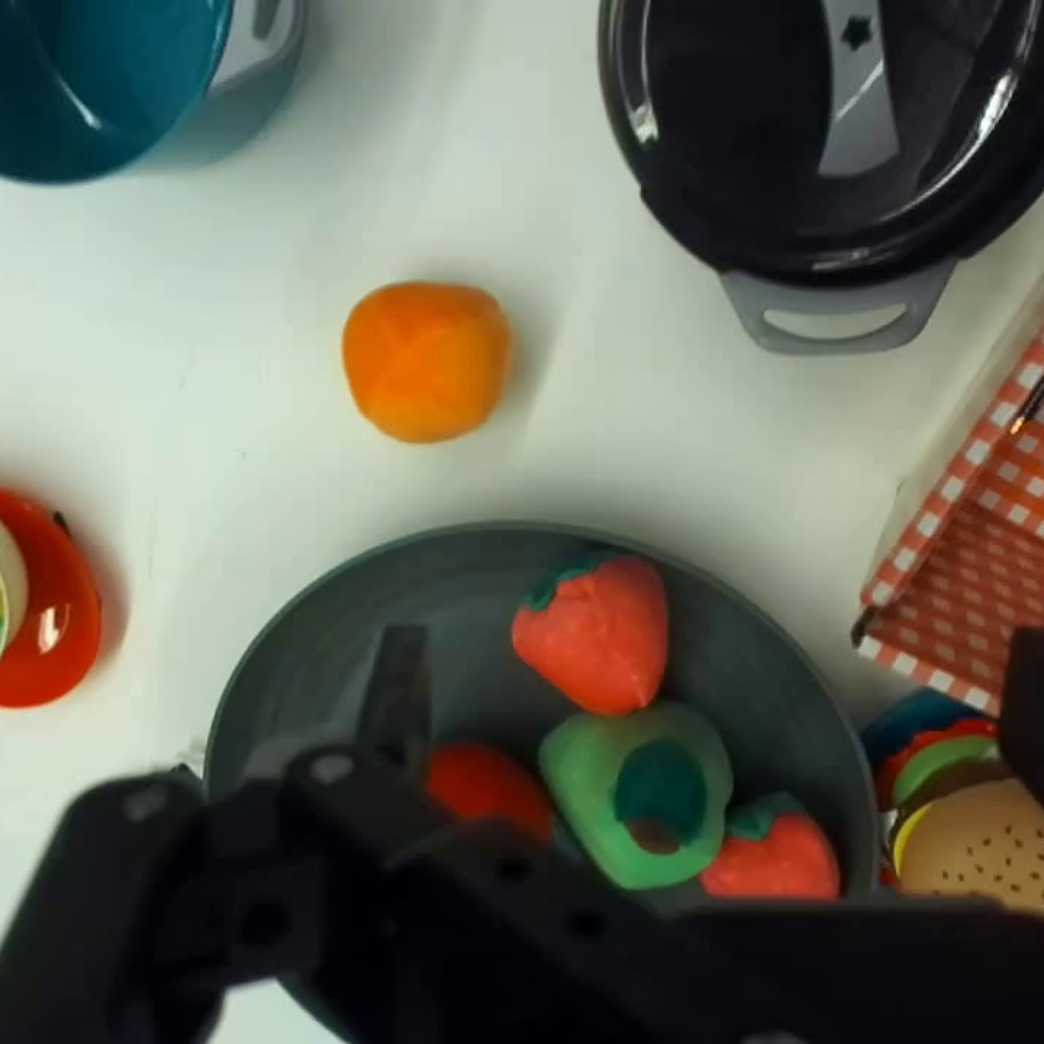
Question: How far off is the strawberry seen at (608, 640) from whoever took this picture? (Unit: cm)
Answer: Depth: 34.7 centimetres.

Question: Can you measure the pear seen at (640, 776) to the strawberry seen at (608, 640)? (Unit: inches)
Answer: Around 1.7 inches.

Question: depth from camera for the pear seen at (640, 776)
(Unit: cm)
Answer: Somewhere near 33.4 centimetres.

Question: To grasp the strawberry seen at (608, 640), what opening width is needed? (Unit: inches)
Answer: Around 1.9 inches across.

